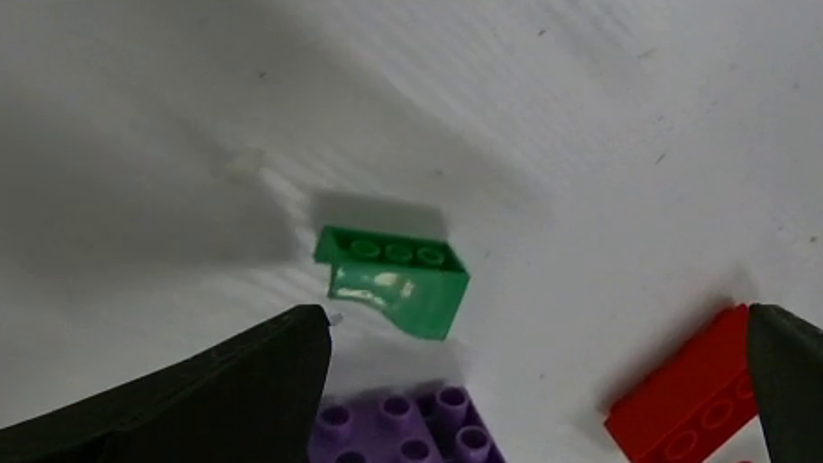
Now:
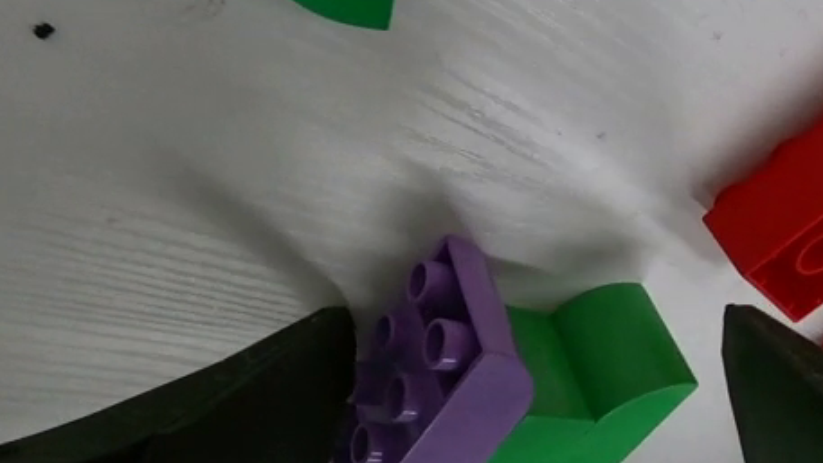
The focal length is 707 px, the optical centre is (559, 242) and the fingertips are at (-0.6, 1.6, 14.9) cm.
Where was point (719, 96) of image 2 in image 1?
[612, 350]
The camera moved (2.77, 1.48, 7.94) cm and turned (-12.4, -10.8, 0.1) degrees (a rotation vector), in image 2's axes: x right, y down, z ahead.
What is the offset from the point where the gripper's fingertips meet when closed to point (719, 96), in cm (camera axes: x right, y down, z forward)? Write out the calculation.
Match in image 1: (612, 350)
Lens distortion: small
Without the rotation = (612, 350) rotated by (12.4, 10.8, -0.1) degrees = (749, 196)
Disparity in y = 196 - 96 = 100 px
Pixels from centre = 196 - 242 = -46 px
Depth = (focal length * move down - pixels from centre * move ahead) / disparity = (707 * 1.48 - (-46) * 7.94) / 100 = (1046.36 - (-365.24)) / 100 = 1411.6 / 100 = 14.1 cm
Right of the camera = (x - centre x) * depth / focal length = (719 - 559) * 14.1 / 707 = 3.2 cm
Down from the camera = (y - centre y) * depth / focal length = (96 - 242) * 14.1 / 707 = -2.9 cm
Offset = (right, down, depth) - fingertips = (3.2, -2.9, 14.1) - (-0.6, 1.6, 14.9) = (3.8, -4.5, -0.8) cm
Would the fingertips close on that exact spot? no
